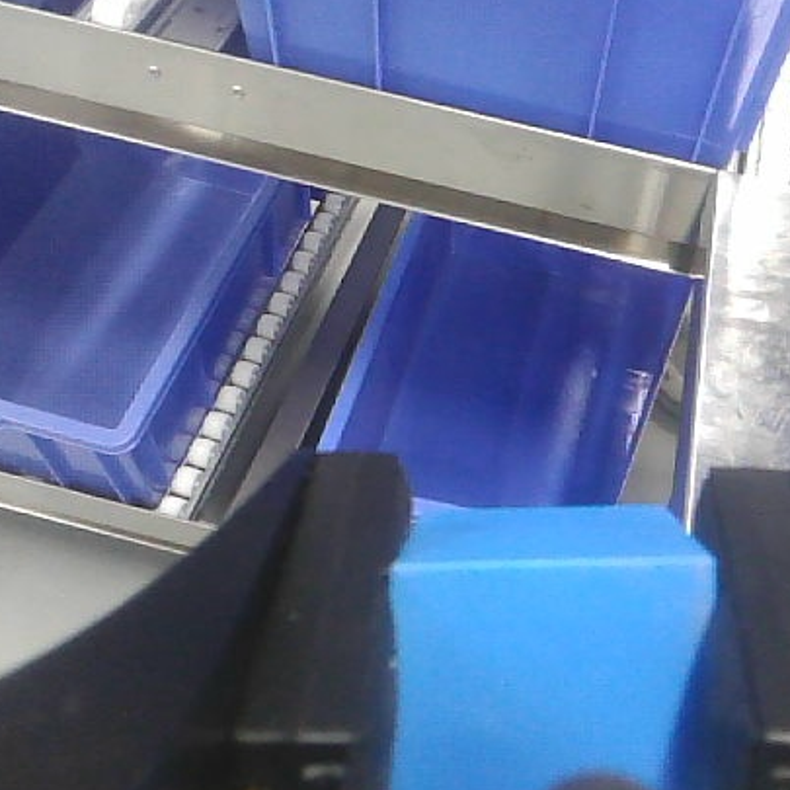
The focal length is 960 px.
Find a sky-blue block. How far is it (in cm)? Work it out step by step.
Location: (549, 668)
Opposite edges: (553, 508), (553, 785)
Apparent span = 785 − 508 = 277 px
Real span ≈ 2.8 cm
Depth = focal length × real span ÷ apparent span = 960 × 2.8 ÷ 277 = 9.7 cm
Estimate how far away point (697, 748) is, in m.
0.094
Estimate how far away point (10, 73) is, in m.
0.662
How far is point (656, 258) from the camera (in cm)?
64.9
